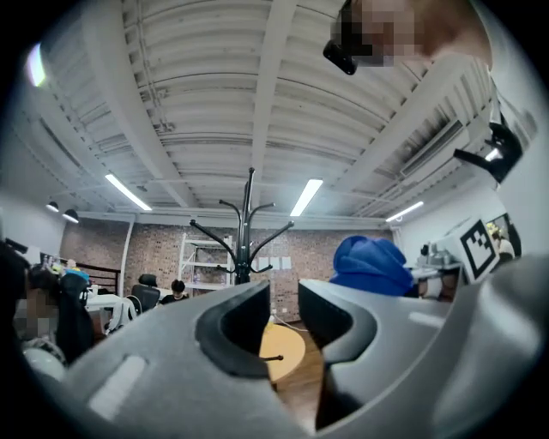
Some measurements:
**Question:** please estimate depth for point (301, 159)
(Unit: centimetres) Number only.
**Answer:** 186

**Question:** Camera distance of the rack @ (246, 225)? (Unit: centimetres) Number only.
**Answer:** 50

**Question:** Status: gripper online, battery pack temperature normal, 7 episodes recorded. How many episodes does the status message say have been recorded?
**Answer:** The status message says 7 episodes have been recorded.

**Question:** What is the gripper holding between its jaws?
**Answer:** The gripper isn't holding anything; its jaws are open and empty.

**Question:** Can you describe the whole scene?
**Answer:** A fisheye view looks out over a grey gripper with black-edged jaws into a room with a white beamed ceiling, long bright lights and a brick wall at the back. A black coat stand rises in the middle, with something blue and bunched up to its right and a black-and-white square marker further right. People and office furniture can be seen on the left, and part of a person with a blurred face is at the top right.

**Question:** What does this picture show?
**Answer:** It shows a wide-angle view past a gripper's open jaws into an indoor workspace with a black coat stand, a blue fabric item and a brick wall.

